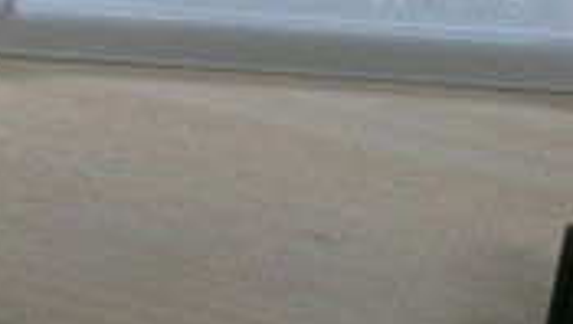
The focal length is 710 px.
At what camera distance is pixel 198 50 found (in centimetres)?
11.9

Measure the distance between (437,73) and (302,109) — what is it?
23mm

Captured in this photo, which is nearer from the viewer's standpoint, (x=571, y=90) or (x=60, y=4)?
(x=60, y=4)

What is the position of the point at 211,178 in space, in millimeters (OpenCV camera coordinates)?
(-12, 3, 112)

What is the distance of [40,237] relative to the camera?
4.02 inches

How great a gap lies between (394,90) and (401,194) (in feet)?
0.067

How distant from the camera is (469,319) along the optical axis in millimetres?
108

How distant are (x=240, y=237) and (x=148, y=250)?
14 mm

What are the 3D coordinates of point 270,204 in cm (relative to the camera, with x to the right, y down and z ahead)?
(-0.3, 0.7, 11.2)

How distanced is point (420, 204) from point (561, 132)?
29 mm

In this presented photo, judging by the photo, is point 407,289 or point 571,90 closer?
point 407,289

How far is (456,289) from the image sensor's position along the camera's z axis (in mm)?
110

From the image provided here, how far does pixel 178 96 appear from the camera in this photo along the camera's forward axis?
119mm

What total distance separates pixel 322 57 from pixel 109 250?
0.048 meters

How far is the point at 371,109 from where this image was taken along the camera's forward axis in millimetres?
125

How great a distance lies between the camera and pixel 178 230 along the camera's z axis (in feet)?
0.350

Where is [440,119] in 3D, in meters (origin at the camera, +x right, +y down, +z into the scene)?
(0.025, -0.007, 0.126)

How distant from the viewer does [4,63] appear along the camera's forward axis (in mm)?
117

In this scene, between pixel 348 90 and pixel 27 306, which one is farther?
pixel 348 90

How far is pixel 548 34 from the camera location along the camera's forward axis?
0.125m

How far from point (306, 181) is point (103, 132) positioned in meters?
0.034
